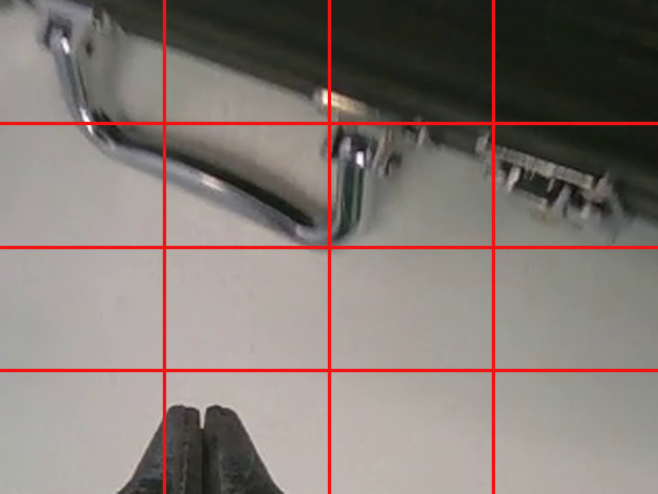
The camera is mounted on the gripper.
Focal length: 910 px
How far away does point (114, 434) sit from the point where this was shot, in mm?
~266 millimeters.
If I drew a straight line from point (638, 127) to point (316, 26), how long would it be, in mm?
~67 millimeters.
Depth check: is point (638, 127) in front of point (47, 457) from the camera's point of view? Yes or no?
Yes.
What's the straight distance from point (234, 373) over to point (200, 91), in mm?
~86 millimeters.
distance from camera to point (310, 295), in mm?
~249 millimeters.
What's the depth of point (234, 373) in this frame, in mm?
~254 millimeters.
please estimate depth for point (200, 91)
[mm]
~276 millimeters.
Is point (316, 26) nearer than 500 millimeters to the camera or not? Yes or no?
Yes.
